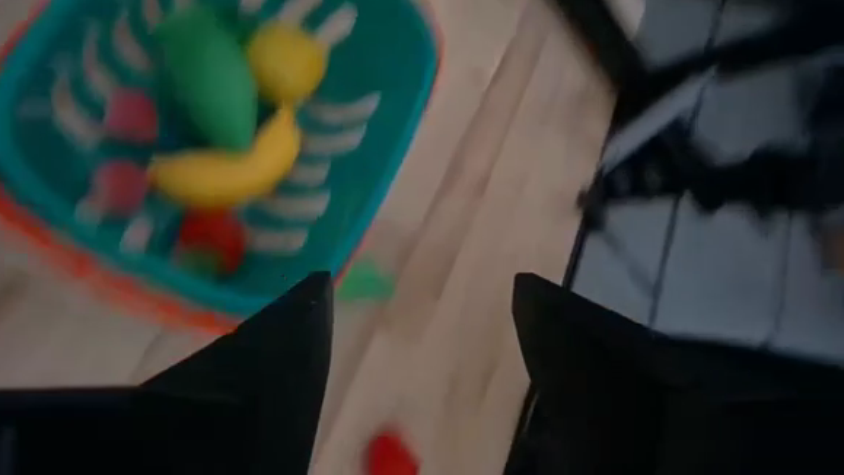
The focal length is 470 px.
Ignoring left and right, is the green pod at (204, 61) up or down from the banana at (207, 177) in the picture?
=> Up
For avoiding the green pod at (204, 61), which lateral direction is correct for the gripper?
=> Right
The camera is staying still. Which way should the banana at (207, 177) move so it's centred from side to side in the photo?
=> Right
